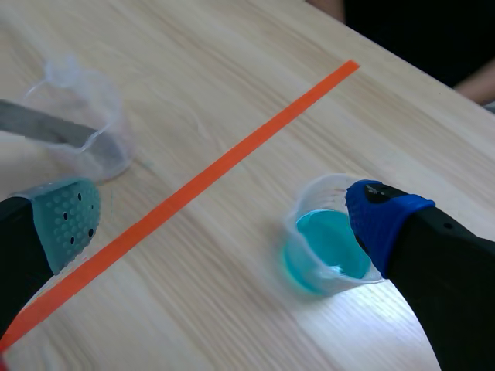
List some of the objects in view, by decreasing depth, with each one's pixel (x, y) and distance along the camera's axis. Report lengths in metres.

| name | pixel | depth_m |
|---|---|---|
| clear plastic measuring cup | [328, 261] | 0.296 |
| orange tape strip | [54, 297] | 0.280 |
| clear plastic measuring cup | [97, 142] | 0.267 |

